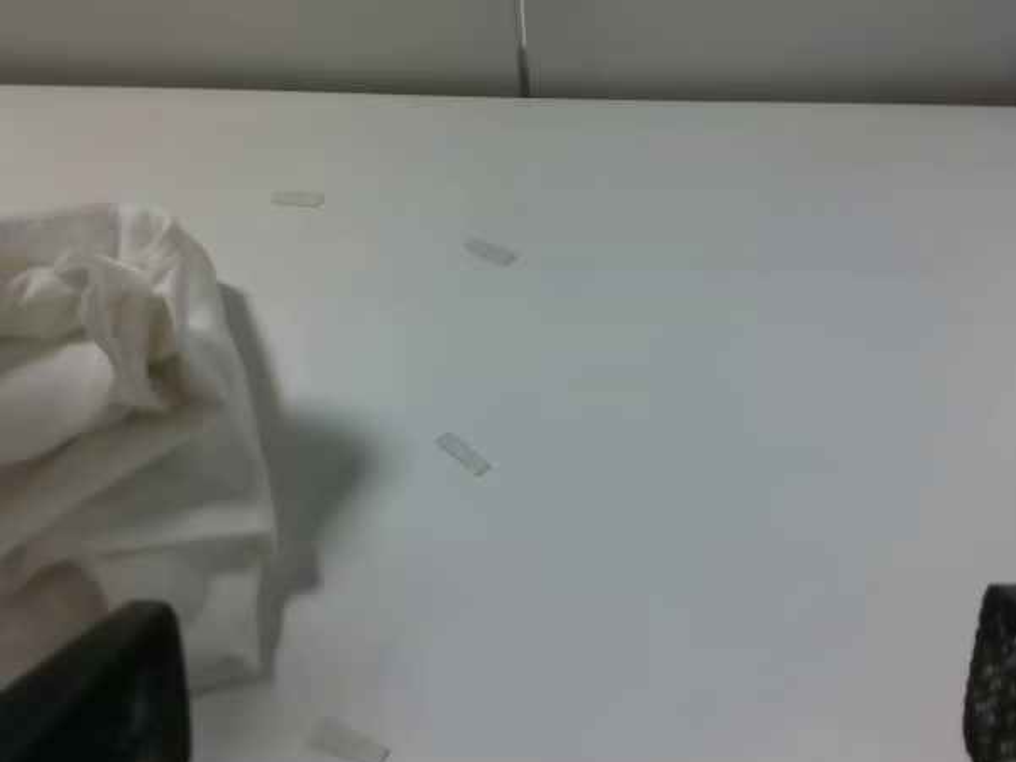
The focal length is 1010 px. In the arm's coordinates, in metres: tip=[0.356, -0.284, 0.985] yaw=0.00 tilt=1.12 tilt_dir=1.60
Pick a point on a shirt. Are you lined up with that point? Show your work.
Shirt: at (119, 441)
Spot straight below the gripper: below the image
Offset right in the image ~ -0.138 m
Offset up in the image ~ 0.143 m
Image right, in the arm's axes = (cos(yaw), sin(yaw)) = (cos(0.00), sin(0.00)) = (1.000, 0.000)
Image up, in the arm's axes = (-sin(yaw), cos(yaw)) = (0.000, 1.000)
Move = offset right * image right + offset up * image up = -0.138 * (1.000, 0.000) + 0.143 * (0.000, 1.000) = (-0.138, 0.143) m
New position = tip + move = (0.356, -0.284) + (-0.138, 0.143) = (0.218, -0.141) m
Length of the move = sqrt((-0.138)**2 + 0.143**2) = 0.199 m
Lined up (within 0.02 m)? 0.199 >= 0.02, so no
